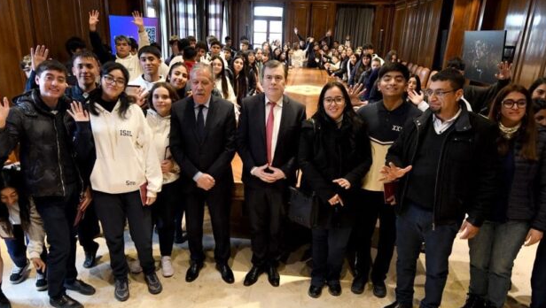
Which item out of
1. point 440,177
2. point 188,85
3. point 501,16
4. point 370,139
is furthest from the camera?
point 501,16

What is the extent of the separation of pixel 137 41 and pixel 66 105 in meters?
3.79

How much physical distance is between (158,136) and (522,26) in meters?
6.11

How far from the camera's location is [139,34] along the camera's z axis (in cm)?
495

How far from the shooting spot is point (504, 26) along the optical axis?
664 cm

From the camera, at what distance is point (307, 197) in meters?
2.33

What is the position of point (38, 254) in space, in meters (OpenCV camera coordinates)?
(-1.48, 0.63, 2.28)

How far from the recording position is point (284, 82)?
94.7 inches

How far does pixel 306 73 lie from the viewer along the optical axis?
12420mm

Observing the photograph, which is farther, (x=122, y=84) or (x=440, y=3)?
(x=440, y=3)

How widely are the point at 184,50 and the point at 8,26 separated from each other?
71.5 inches

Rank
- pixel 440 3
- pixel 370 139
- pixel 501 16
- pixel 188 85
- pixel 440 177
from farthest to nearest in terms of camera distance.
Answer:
1. pixel 440 3
2. pixel 501 16
3. pixel 188 85
4. pixel 370 139
5. pixel 440 177

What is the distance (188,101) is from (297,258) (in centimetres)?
157

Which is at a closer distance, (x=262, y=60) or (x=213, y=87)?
(x=213, y=87)

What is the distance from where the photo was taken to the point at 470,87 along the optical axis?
3596 mm

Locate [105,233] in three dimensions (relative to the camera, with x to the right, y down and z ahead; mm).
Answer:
(-1093, 518, 2371)

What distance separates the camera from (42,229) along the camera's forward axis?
228 cm

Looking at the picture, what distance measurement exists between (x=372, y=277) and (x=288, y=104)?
4.57 ft

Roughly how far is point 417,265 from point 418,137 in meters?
1.46

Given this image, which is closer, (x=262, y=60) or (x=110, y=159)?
(x=110, y=159)

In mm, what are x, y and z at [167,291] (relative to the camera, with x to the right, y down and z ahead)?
(-751, 976, 2574)

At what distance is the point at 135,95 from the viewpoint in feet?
8.26

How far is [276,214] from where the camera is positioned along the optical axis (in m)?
2.53
